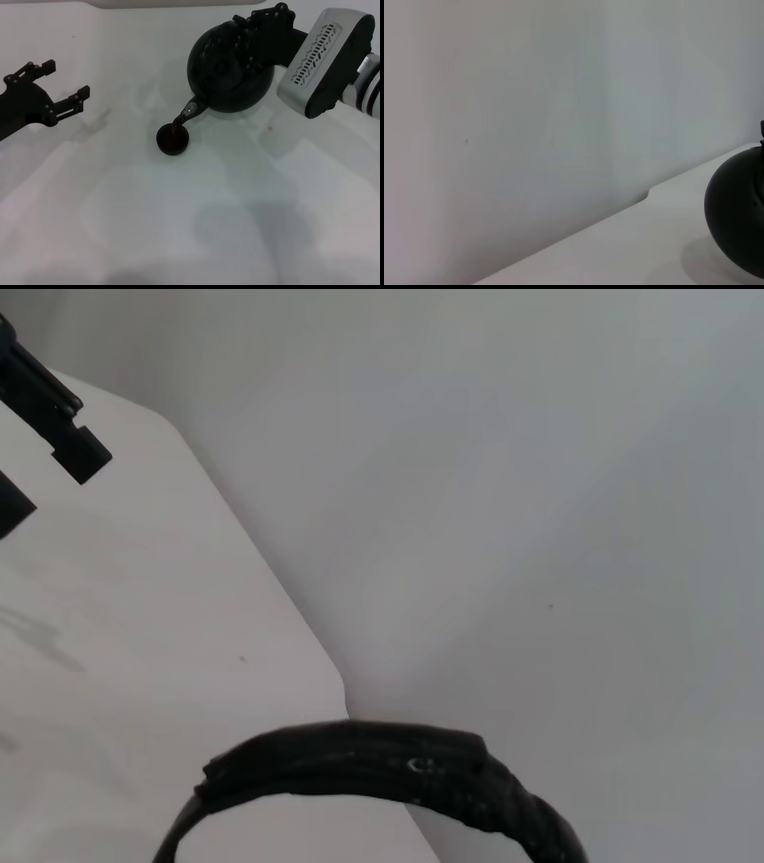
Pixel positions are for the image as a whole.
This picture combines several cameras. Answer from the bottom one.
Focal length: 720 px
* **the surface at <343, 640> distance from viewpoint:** 57.4 cm
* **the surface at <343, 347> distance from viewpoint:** 64.0 cm
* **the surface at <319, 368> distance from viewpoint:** 65.5 cm
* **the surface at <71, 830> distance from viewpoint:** 28.7 cm
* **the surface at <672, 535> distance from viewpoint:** 42.9 cm
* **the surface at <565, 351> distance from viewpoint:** 49.5 cm
